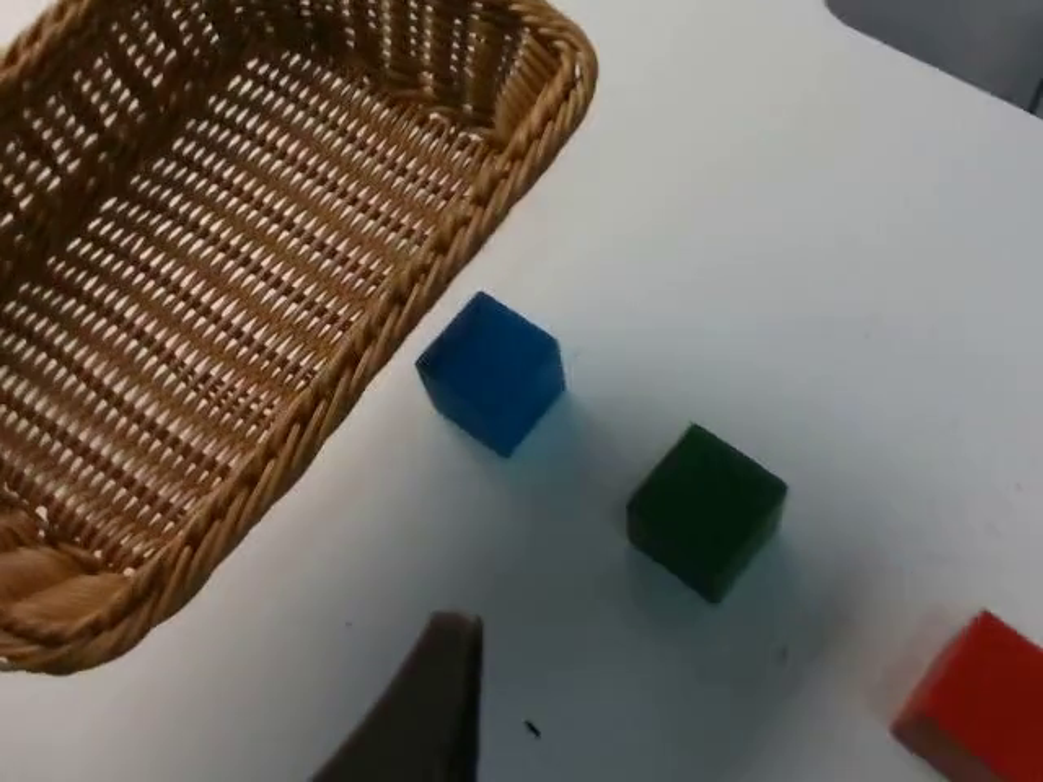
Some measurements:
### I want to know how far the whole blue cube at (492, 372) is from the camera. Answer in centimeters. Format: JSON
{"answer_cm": 45.7}

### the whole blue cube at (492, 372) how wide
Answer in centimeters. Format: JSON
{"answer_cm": 6.7}

